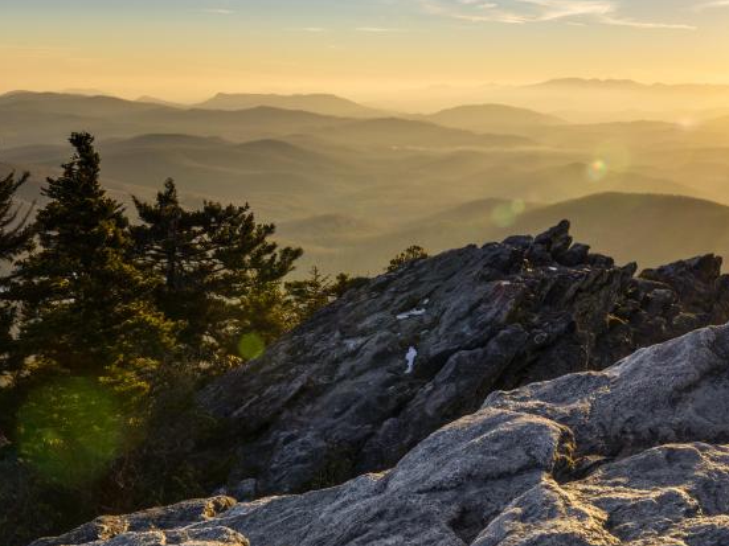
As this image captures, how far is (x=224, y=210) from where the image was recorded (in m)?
52.8

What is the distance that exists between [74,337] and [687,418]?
26.8 metres

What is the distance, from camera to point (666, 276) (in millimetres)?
40280

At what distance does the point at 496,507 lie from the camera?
43.0 feet

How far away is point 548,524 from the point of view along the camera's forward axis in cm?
1123

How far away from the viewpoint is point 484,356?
27.9 m

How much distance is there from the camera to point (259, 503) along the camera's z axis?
17.6 metres

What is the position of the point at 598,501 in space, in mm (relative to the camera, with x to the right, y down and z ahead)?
(4340, 4241, 12272)

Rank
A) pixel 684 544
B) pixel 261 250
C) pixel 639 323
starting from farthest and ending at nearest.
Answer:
1. pixel 261 250
2. pixel 639 323
3. pixel 684 544

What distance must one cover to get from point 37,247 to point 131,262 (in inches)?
226

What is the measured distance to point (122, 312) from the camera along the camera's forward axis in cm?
3283

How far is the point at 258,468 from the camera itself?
2653cm

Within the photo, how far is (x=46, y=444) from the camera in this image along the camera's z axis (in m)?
26.3

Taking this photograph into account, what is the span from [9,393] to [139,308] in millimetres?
7793

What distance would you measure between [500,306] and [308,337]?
11.3 meters

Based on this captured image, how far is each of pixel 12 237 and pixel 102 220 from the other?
22.3ft

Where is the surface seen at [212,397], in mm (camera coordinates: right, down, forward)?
(-7406, 6060, 32457)

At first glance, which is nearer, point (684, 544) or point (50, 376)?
point (684, 544)

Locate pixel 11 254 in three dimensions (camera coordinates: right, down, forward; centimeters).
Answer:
(-2049, -107, 3858)

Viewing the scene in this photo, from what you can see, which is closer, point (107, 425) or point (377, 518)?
point (377, 518)

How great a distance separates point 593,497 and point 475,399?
46.5ft

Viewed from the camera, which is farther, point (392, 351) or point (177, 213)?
point (177, 213)

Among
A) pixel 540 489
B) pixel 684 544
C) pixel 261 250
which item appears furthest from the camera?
pixel 261 250
